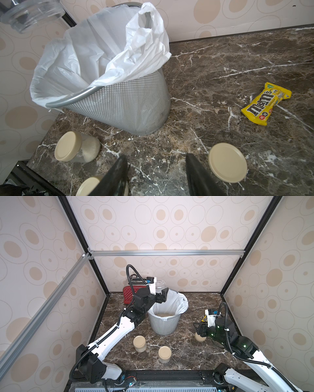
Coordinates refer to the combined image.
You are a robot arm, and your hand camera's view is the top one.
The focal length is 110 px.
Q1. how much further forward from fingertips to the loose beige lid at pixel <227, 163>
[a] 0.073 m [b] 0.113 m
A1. b

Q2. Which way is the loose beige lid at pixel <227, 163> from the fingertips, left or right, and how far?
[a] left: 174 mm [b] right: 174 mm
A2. b

